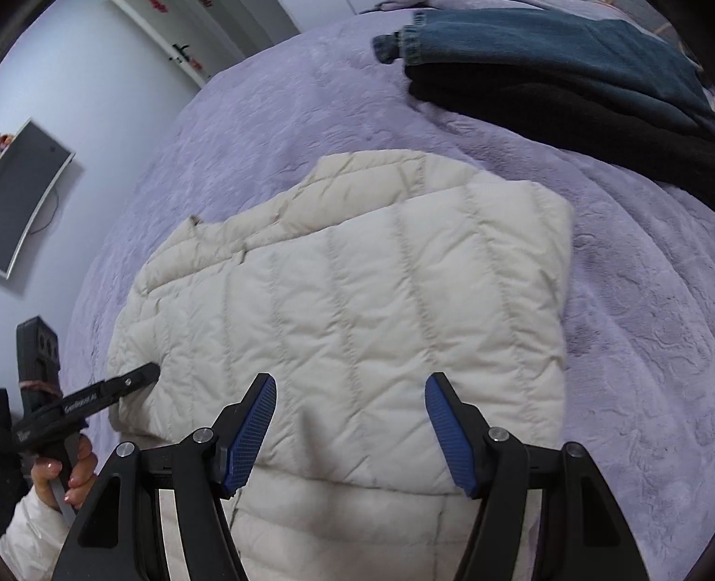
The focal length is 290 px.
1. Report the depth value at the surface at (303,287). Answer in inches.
Around 6.5in.
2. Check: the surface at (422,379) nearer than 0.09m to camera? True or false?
False.
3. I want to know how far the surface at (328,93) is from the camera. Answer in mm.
Around 325mm.
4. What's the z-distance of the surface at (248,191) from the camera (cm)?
Around 27.9cm.
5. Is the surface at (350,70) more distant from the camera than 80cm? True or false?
False.
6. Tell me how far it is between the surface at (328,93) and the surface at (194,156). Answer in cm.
Around 30.8cm.
